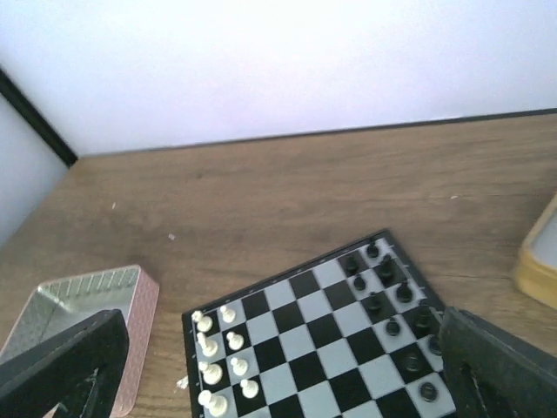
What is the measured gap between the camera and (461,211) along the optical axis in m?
0.439

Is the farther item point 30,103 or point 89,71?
point 30,103

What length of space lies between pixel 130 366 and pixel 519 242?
47.1cm

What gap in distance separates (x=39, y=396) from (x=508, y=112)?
693 mm

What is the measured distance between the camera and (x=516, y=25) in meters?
0.472

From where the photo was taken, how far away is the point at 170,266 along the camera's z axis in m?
0.509

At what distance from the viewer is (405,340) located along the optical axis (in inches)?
13.22

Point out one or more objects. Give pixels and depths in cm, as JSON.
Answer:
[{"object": "board", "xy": [321, 332], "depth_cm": 36.4}, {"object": "pink-sided tin", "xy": [87, 304], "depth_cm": 49.6}]

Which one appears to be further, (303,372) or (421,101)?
(421,101)

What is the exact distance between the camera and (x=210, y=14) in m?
0.541

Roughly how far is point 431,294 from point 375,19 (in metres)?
0.400

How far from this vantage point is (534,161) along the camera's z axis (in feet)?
1.516

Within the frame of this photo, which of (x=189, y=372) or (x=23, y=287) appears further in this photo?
(x=23, y=287)

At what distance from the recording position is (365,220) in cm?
47.1

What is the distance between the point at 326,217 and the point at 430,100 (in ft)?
0.942

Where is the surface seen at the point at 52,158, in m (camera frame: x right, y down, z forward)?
(-0.556, -0.126, 0.833)

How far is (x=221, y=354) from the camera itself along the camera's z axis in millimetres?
376

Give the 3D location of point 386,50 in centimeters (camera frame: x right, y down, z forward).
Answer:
(17.3, -25.0, 53.0)
